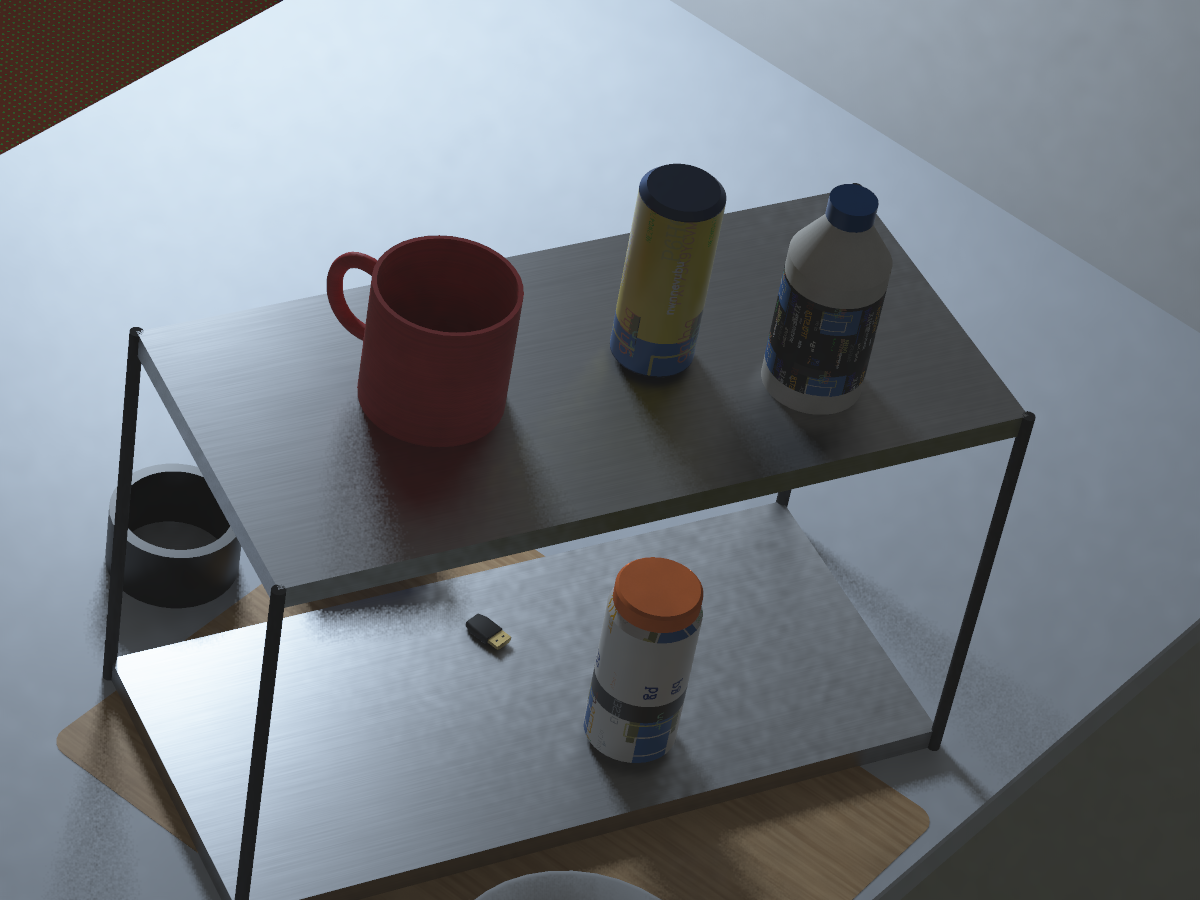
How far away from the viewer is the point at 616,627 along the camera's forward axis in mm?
2528

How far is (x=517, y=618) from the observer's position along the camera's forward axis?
268.7cm

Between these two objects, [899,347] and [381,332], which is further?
[899,347]

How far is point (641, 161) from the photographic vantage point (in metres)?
3.094

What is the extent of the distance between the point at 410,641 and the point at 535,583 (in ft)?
0.351

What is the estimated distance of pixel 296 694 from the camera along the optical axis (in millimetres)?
2608

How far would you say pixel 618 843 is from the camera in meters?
2.573

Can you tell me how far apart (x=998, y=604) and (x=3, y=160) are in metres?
0.824

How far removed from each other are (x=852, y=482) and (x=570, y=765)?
1.240ft

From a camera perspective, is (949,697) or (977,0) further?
(977,0)

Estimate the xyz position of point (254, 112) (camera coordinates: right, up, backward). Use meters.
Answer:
(-0.268, 0.261, -3.072)

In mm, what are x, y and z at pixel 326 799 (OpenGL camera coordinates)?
(-176, -224, -2544)

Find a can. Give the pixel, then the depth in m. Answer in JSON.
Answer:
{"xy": [667, 270], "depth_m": 2.384}

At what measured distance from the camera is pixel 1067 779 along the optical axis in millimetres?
3371

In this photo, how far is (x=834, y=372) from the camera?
7.944 ft

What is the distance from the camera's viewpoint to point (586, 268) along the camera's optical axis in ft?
8.253

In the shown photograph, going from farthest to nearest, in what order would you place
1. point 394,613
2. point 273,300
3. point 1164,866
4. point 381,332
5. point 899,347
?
point 1164,866 → point 273,300 → point 394,613 → point 899,347 → point 381,332

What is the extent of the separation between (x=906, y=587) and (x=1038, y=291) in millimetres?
360

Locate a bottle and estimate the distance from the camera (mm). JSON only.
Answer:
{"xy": [828, 307], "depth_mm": 2385}
